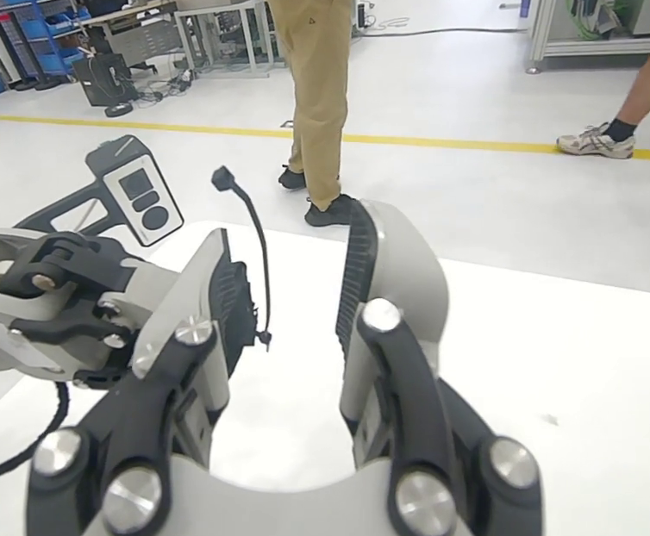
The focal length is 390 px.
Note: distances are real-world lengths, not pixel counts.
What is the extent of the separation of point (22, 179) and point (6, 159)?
554 millimetres

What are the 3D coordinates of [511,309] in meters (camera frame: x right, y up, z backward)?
(0.203, -0.042, -0.460)

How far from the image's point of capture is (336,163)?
1561 millimetres

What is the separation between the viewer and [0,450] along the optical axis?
36.7cm

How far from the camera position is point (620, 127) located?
6.066ft

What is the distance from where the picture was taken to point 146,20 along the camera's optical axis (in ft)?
11.375

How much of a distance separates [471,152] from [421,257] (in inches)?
87.90

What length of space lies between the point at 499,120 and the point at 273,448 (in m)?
2.478

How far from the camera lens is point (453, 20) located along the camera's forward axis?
4019 millimetres

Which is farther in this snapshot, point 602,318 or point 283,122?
point 283,122

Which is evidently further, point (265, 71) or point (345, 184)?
point (265, 71)

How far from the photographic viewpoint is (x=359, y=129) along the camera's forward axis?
2440mm

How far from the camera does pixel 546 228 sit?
1.621 metres

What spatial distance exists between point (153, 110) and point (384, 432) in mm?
3758

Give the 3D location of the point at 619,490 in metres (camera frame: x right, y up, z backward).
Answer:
(0.214, -0.161, -0.331)

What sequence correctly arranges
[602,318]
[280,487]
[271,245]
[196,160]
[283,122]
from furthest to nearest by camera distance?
1. [283,122]
2. [196,160]
3. [271,245]
4. [602,318]
5. [280,487]

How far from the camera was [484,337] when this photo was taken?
436 mm

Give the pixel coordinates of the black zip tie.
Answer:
(266, 273)
